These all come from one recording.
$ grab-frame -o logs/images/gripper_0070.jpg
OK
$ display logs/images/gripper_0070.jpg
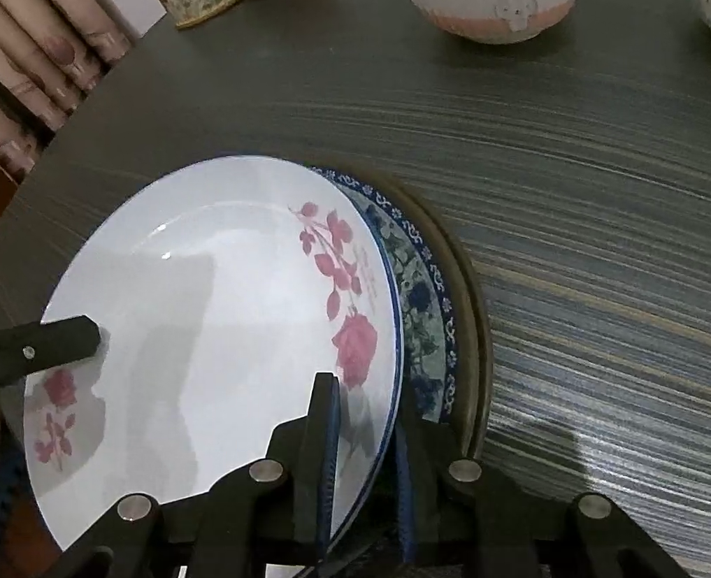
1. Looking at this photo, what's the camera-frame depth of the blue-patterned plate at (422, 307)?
around 12.5 cm
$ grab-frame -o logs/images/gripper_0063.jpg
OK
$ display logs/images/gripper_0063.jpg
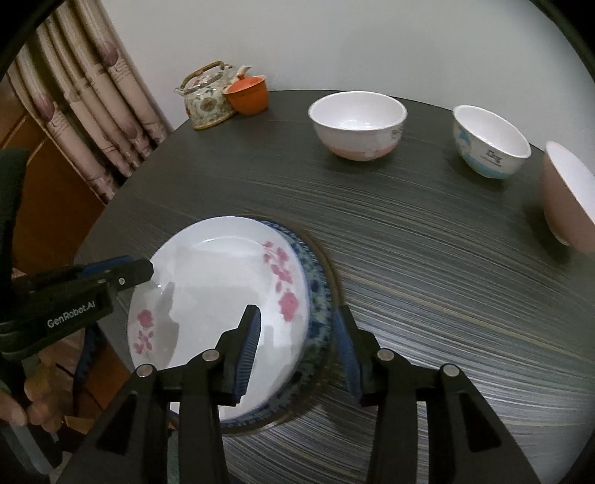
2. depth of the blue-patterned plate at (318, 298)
around 14.5 cm
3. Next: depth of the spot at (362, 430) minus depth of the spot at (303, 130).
around -18.3 cm
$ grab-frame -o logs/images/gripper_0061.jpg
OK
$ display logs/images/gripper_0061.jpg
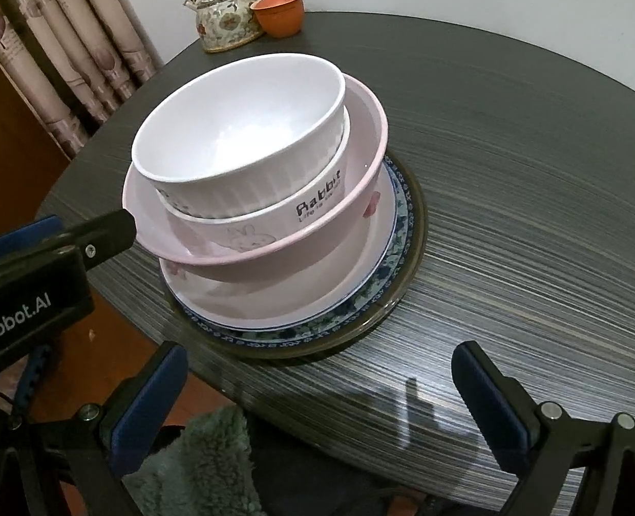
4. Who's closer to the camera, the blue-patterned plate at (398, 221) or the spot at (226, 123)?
the spot at (226, 123)
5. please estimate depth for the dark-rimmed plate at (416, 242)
around 17.9 cm
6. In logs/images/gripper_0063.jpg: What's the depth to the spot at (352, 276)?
around 17.1 cm
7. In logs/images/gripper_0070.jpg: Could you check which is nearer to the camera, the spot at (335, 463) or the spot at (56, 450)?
the spot at (335, 463)
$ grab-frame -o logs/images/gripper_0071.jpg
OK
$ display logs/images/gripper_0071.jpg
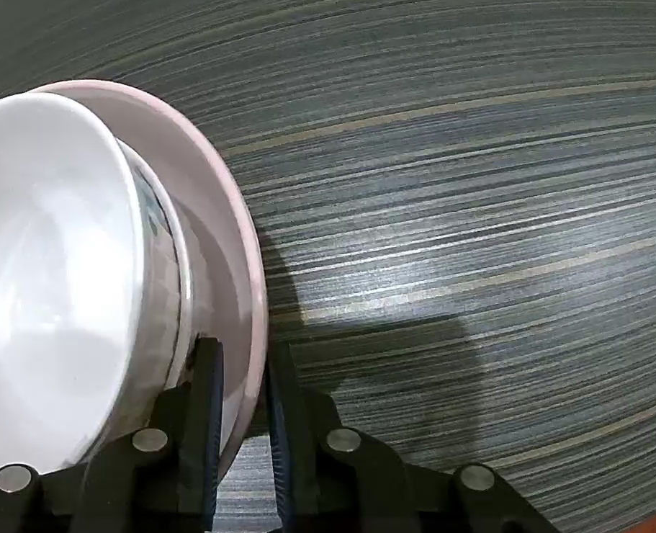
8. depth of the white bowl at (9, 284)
around 11.3 cm
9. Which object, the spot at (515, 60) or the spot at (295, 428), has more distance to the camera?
the spot at (515, 60)
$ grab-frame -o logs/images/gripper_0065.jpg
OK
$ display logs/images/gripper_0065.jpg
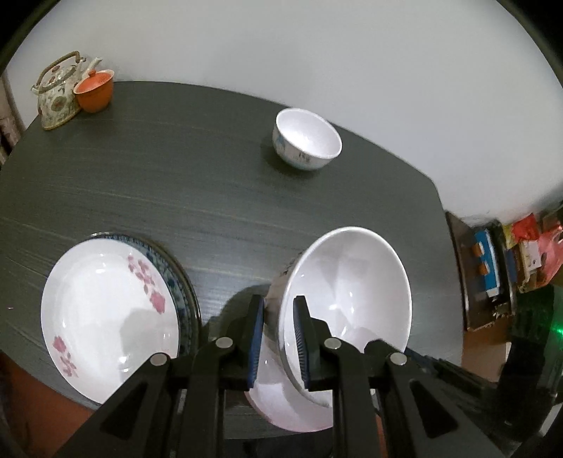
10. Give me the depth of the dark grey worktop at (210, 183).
around 27.3 cm
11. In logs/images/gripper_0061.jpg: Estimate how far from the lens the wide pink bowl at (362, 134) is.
around 14.9 cm
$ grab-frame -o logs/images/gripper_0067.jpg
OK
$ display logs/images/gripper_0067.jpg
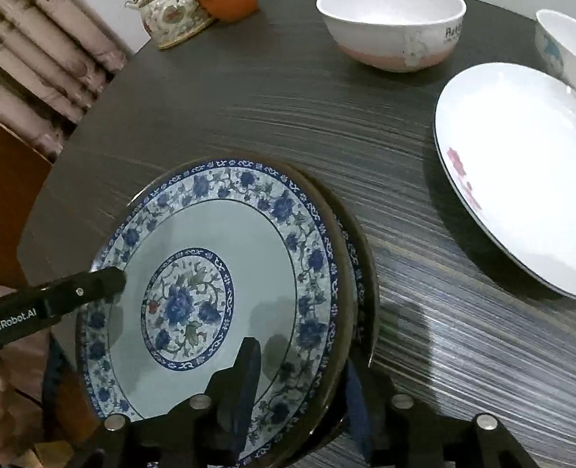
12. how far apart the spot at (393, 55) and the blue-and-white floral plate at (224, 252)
around 16.2 cm
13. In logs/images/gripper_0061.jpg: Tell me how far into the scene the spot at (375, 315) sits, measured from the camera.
around 16.5 cm
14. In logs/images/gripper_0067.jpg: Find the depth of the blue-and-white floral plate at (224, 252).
around 14.7 cm
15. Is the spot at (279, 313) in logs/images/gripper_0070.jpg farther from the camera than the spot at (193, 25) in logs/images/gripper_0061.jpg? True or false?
false
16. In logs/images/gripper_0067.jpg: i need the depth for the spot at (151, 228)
around 17.3 cm
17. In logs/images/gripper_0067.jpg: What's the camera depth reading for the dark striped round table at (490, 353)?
around 10.3 cm
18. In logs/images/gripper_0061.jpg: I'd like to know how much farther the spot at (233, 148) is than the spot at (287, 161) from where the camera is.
around 6.3 cm
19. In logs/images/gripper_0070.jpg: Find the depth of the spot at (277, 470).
around 7.6 cm
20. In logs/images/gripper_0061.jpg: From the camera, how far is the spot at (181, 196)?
around 10.6 cm
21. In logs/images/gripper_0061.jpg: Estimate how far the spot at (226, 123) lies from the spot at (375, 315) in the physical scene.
around 13.4 cm
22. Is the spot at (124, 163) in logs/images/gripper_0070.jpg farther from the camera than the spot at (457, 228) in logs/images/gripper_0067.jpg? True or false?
true
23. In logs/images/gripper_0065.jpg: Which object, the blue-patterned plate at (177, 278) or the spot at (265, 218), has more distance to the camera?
the spot at (265, 218)
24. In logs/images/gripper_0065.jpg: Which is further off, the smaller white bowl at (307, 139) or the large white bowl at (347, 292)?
the smaller white bowl
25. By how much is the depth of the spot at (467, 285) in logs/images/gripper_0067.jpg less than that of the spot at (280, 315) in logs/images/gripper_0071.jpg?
3.5 cm
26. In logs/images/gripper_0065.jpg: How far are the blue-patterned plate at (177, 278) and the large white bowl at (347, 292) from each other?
around 15.9 cm
